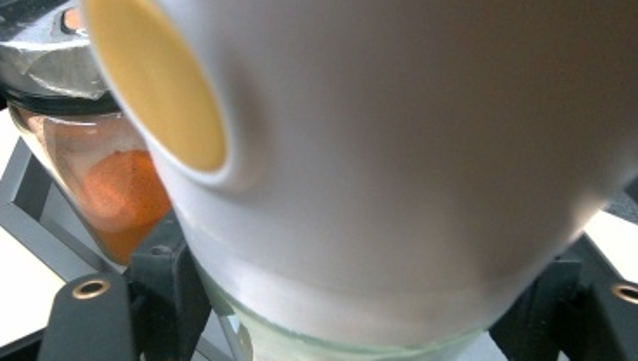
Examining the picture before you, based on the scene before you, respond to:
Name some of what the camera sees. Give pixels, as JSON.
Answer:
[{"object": "white lid", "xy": [404, 146]}]

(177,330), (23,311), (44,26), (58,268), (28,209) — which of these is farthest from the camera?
(23,311)

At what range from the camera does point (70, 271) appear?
16.4 cm

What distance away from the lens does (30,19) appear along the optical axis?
0.124m

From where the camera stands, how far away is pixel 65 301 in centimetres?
6.1

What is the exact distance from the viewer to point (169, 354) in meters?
0.073

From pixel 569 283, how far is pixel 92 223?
0.183 m

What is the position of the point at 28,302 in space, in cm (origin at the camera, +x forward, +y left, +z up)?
(27.8, 22.6, -9.5)

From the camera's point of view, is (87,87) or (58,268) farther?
(58,268)

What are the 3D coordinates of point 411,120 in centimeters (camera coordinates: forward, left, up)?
(3.6, -0.9, 0.6)

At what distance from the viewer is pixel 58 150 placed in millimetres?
140

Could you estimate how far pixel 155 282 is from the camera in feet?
0.233

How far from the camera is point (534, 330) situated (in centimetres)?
7.6

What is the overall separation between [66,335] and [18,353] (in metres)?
0.014

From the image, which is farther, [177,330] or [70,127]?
[70,127]

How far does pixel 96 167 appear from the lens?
0.147 metres

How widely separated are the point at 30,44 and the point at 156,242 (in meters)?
0.089

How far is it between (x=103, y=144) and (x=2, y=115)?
40.6 cm
